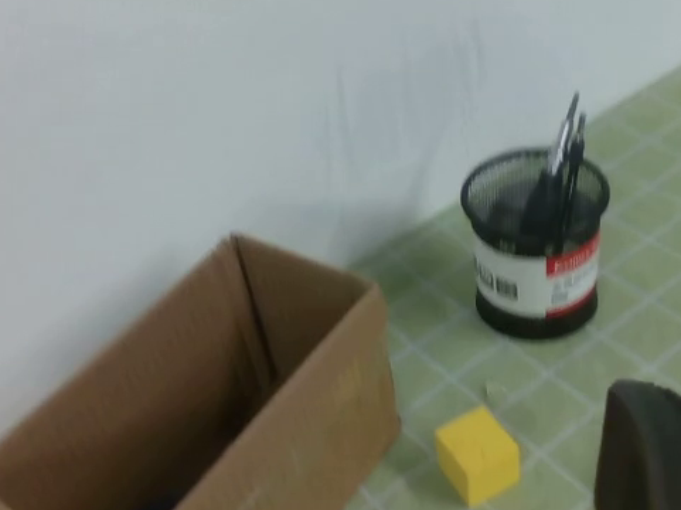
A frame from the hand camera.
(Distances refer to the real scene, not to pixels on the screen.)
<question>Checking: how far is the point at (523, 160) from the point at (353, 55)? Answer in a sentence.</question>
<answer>The estimated distance from the point at (353, 55) to the point at (523, 160) is 13.0 cm.</answer>
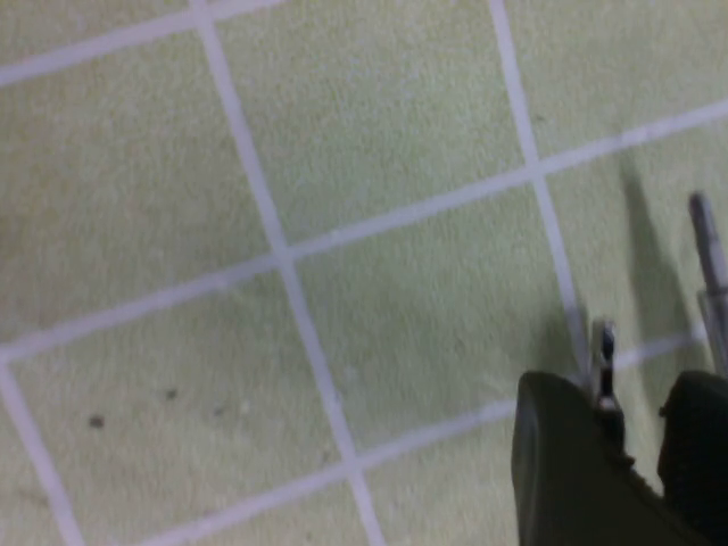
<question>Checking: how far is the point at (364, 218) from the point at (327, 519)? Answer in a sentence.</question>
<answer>The estimated distance from the point at (327, 519) to the point at (364, 218) is 5.5 cm.</answer>
